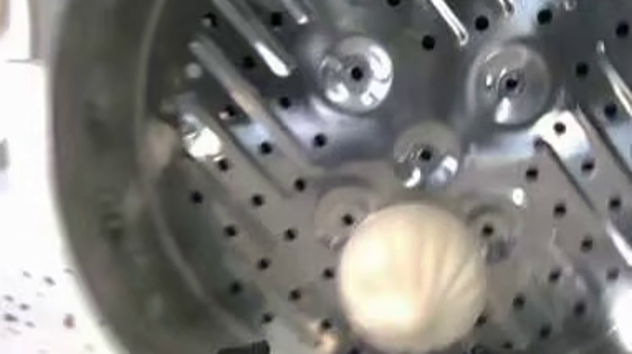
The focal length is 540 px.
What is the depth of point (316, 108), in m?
0.259
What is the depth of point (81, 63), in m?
0.203
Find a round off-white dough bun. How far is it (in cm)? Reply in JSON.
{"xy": [412, 273], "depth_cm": 24.5}
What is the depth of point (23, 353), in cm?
50.1
